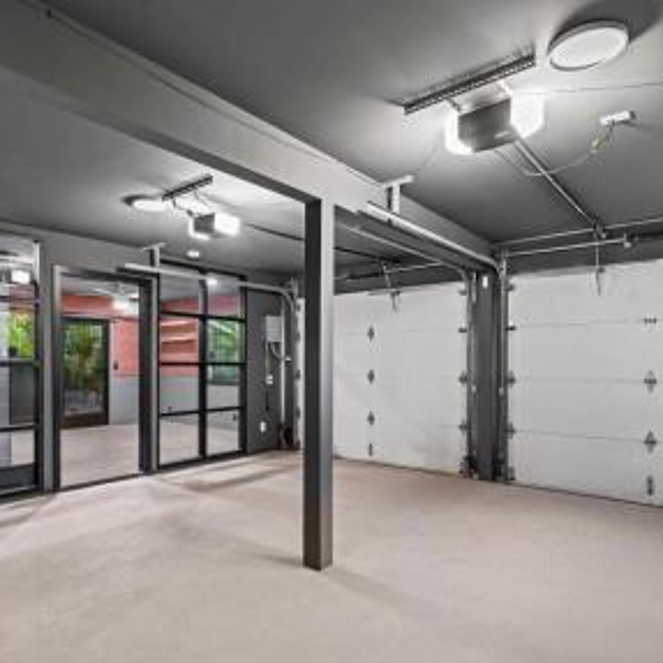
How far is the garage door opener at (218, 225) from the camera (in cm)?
370.6
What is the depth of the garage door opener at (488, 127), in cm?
233.9
